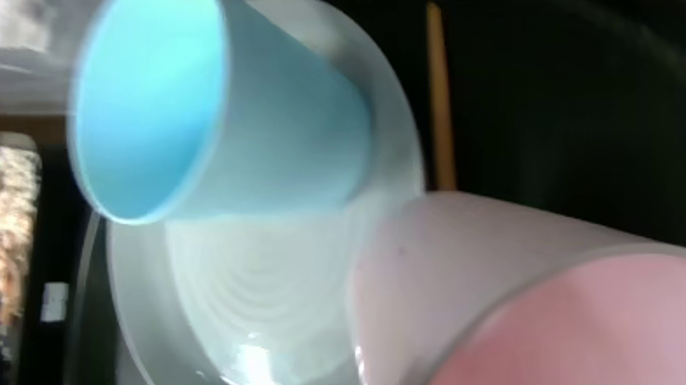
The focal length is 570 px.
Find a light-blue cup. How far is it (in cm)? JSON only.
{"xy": [221, 121], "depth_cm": 14.5}
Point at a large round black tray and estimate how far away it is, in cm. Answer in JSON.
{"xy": [664, 118], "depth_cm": 16.3}
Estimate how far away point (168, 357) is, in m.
0.28
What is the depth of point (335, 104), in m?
0.19
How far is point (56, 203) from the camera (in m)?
0.33
